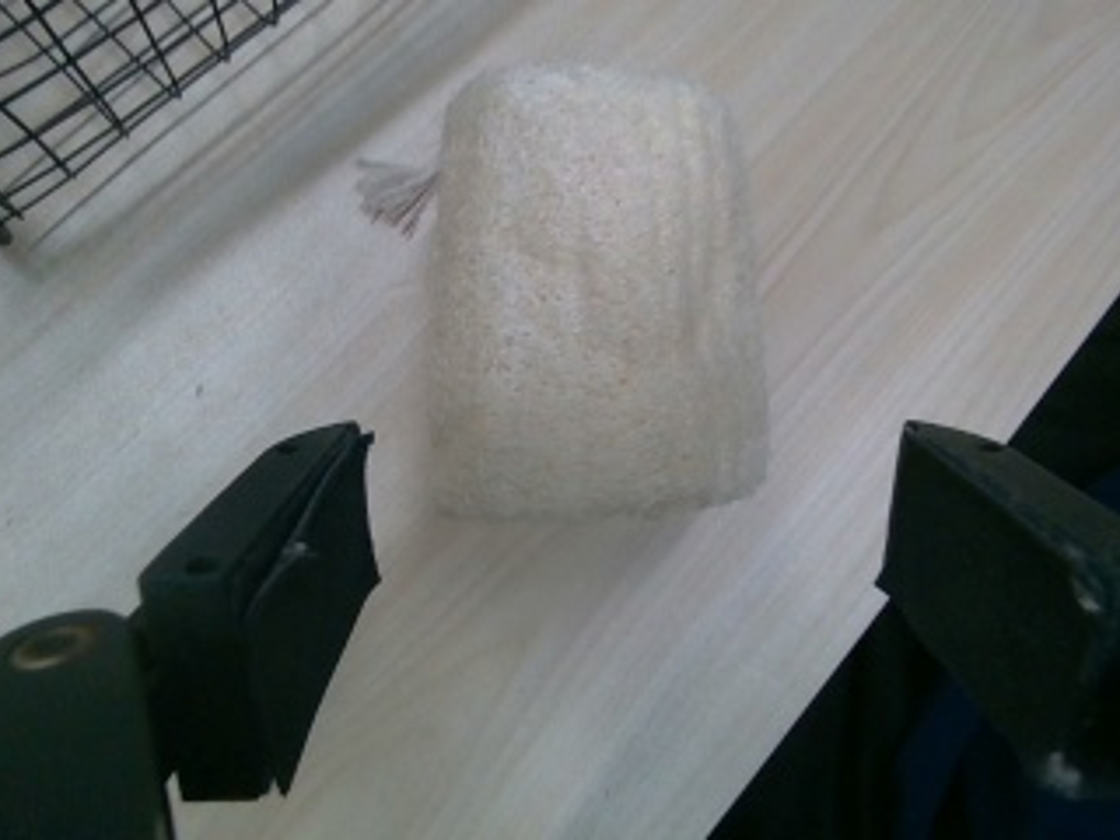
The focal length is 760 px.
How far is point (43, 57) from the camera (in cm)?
15.6
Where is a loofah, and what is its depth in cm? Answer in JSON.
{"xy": [593, 299], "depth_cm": 12.4}
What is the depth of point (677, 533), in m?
0.191
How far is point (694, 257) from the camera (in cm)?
12.7
